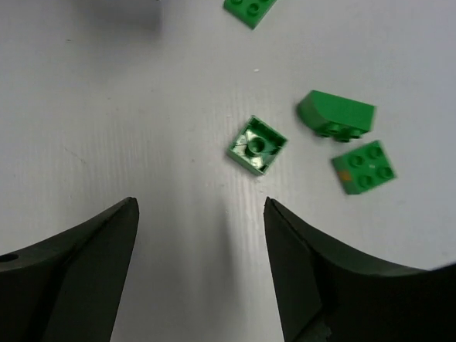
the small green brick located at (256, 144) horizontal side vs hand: Right
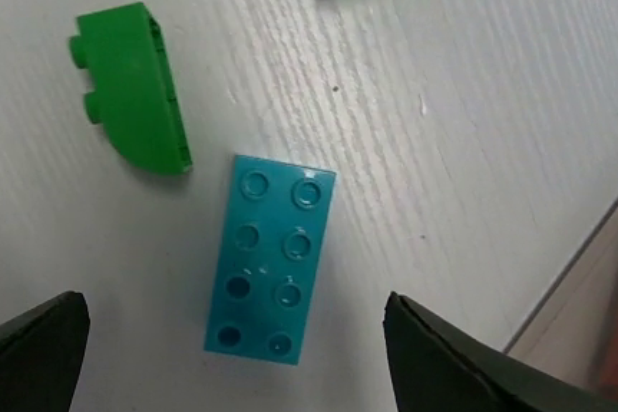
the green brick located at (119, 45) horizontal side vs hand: Left
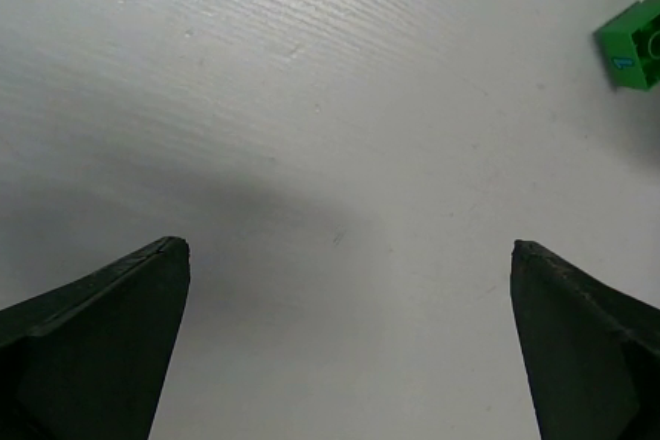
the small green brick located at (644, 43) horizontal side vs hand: Right
